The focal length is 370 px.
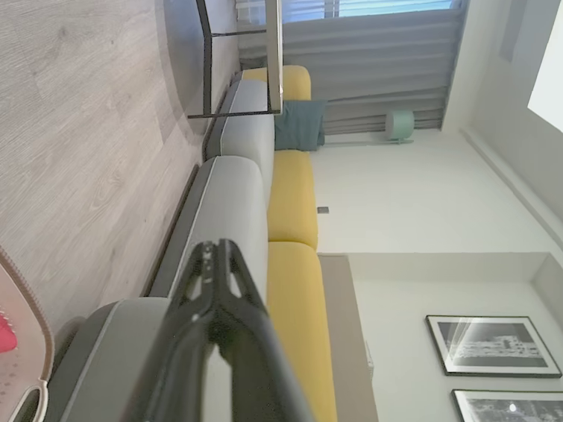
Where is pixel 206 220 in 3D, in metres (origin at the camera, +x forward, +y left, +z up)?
(1.419, 0.297, -0.036)

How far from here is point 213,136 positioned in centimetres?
206.8

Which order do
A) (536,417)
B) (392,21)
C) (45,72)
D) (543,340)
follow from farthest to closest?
(392,21) → (543,340) → (536,417) → (45,72)

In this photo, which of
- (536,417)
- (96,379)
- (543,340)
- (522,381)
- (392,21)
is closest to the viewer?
(96,379)

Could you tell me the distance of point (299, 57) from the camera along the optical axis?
3.909 m

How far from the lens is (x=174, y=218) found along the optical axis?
148.7cm

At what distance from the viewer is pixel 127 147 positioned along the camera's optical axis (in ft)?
3.482

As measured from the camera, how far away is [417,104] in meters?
4.211

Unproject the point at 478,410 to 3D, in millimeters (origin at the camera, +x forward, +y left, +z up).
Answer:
(2140, -1062, -1088)

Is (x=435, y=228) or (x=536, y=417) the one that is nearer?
(x=536, y=417)

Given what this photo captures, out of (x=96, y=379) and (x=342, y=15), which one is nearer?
(x=96, y=379)

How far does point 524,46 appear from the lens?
11.499 feet

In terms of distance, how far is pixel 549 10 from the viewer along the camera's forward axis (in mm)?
3180

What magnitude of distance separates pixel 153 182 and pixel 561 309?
111.01 inches

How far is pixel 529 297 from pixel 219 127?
8.291 feet

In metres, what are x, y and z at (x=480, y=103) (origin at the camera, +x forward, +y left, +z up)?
(4.193, -2.106, 1.159)

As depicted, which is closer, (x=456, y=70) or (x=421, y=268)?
(x=421, y=268)

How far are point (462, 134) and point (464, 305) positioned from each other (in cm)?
231.3

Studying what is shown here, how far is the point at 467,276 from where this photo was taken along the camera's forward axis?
9.557 ft

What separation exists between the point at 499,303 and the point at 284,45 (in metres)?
3.014

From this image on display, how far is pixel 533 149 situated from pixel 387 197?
51.62 inches

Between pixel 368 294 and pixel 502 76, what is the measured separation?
263.0 centimetres

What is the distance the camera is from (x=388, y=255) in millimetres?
2802
